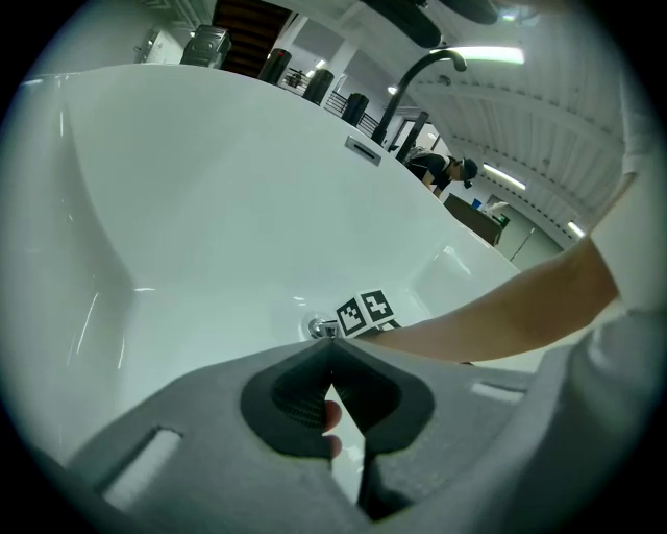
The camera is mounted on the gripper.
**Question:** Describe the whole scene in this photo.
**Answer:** A fisheye view looks into a glossy white basin, with a dark curved faucet on its far rim and a drain near the bottom. A person's bare arm reaches in from the right, near black-and-white square markers, and a grey and black gripper fills the foreground. Behind the basin are a person in a dark cap and a white ceiling with bright strip lights.

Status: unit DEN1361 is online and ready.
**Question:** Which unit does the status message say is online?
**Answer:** The unit online is DEN1361.

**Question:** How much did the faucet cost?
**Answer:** The photo can't tell.

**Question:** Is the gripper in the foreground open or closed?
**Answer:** Its fingertips appear to be touching, so it looks closed.

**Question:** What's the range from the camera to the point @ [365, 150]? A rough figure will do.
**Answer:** 32 centimeters

